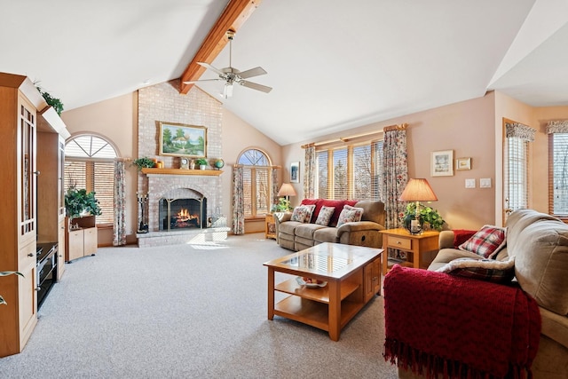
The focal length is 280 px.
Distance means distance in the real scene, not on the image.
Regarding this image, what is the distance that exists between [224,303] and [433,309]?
2139 mm

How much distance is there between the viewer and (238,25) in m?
3.93

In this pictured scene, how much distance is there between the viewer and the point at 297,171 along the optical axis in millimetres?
7516

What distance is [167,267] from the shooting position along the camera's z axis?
14.6 ft

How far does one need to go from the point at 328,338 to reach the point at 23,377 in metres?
2.14

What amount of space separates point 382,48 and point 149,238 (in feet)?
18.3

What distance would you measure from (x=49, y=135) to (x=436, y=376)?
496 centimetres

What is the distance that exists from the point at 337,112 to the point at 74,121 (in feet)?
17.4

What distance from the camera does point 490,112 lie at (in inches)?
153

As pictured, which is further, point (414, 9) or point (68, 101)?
point (68, 101)

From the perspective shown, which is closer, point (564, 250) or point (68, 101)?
point (564, 250)

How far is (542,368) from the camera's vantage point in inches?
55.8

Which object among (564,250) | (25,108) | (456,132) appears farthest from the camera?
(456,132)

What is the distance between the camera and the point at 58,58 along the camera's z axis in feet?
11.4

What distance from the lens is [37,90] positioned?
2.57m

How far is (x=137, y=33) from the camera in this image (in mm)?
3742

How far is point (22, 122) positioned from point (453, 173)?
16.9ft

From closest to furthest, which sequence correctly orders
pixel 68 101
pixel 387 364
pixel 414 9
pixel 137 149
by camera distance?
pixel 387 364, pixel 414 9, pixel 68 101, pixel 137 149

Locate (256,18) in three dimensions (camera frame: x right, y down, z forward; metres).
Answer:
(-0.40, -2.45, 4.04)

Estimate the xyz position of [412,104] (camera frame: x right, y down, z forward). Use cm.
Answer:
(211, -140, 464)

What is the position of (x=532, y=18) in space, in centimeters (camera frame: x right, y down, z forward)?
(248, -170, 281)

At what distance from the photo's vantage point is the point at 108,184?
6051 mm

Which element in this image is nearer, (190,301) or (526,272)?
(526,272)
